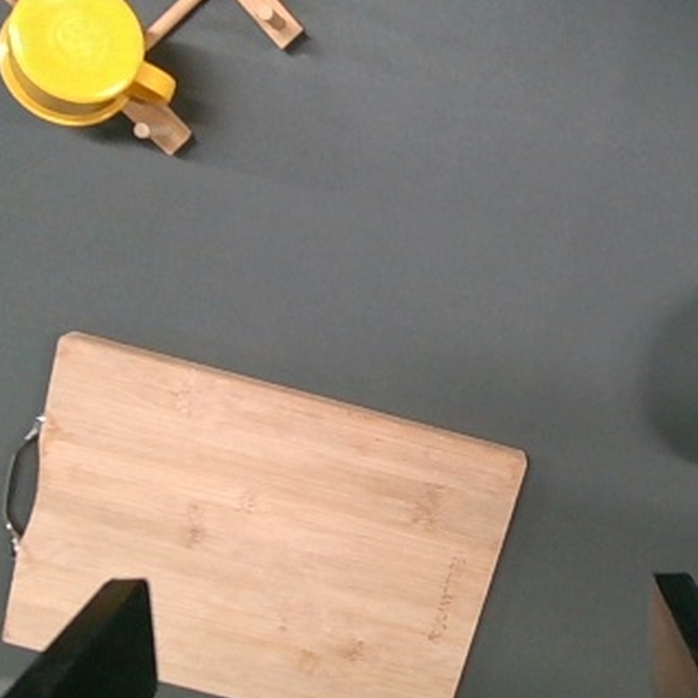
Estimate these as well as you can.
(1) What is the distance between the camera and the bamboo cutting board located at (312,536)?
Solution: 24 in
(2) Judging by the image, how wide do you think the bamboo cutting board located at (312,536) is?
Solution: 13 in
